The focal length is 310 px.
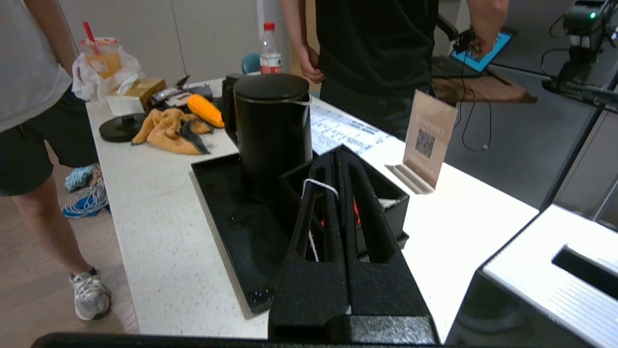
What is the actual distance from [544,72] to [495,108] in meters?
0.243

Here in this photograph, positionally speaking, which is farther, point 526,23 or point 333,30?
point 526,23

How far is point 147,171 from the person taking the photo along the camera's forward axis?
64.7 cm

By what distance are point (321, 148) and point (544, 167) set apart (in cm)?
117.5

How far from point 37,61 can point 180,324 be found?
97.5cm

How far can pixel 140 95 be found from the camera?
2.720 ft

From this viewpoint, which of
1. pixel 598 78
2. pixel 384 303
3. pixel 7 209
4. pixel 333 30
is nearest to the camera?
pixel 384 303

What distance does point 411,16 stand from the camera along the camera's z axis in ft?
2.596

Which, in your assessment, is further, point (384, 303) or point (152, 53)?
point (152, 53)

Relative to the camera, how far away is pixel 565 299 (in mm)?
212

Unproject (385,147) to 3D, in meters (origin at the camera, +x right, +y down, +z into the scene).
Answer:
(0.168, -0.062, 0.700)

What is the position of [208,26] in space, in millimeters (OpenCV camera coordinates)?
(-605, -873, 1820)

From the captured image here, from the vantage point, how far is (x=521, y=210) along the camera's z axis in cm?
52.2

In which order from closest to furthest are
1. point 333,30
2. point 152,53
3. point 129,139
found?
point 129,139, point 333,30, point 152,53

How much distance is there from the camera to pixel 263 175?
513mm

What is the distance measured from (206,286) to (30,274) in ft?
5.836

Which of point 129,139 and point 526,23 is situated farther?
point 526,23

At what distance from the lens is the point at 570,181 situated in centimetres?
130.6

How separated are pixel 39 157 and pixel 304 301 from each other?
128.2cm

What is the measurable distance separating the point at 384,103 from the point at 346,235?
847mm

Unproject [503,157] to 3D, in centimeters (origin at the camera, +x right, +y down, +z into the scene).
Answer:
(91.6, -8.3, 147.0)

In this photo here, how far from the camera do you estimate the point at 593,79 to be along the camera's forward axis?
110.7cm

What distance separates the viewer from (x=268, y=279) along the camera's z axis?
405mm
